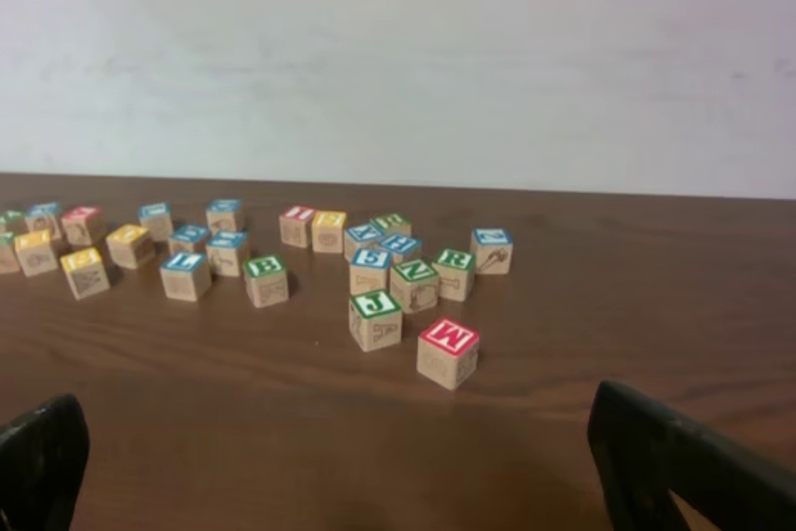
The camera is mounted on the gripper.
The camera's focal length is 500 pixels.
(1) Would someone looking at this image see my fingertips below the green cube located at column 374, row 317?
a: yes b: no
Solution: a
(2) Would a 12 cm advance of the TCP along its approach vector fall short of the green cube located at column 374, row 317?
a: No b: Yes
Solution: b
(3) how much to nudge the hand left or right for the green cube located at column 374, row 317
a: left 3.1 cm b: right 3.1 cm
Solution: b
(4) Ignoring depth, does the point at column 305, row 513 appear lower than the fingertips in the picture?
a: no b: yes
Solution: b
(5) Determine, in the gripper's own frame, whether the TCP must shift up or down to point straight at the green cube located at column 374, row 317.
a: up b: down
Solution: b
